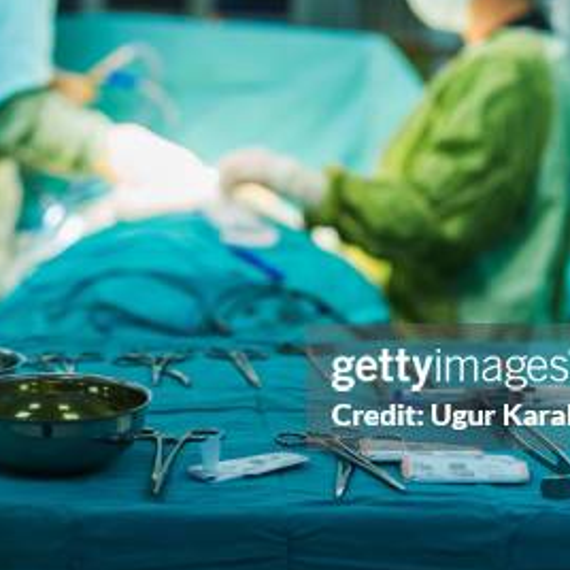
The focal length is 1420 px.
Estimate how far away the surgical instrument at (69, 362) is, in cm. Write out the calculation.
Endpoints: (27, 360), (102, 360)
Actual size ≈ 9.3 cm
Size in pixels = 102 - 27 = 75 px
Depth = focal length × actual size / size in pixels = 1420 × 9.3 / 75 = 176.1 cm
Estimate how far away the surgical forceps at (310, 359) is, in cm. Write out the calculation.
Endpoints: (275, 344), (330, 378)
Actual size ≈ 8.3 cm
Size in pixels = √((330 - 275)² + (378 - 344)²) = 65 px
Depth = focal length × actual size / size in pixels = 1420 × 8.3 / 65 = 181.3 cm
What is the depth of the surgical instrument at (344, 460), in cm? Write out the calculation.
Endpoints: (277, 436), (406, 491)
Actual size ≈ 14.0 cm
Size in pixels = √((406 - 277)² + (491 - 436)²) = 140 px
Depth = focal length × actual size / size in pixels = 1420 × 14.0 / 140 = 142.0 cm
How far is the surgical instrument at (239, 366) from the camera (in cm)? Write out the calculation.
Endpoints: (211, 349), (262, 386)
Actual size ≈ 8.0 cm
Size in pixels = √((262 - 211)² + (386 - 349)²) = 63 px
Depth = focal length × actual size / size in pixels = 1420 × 8.0 / 63 = 180.3 cm
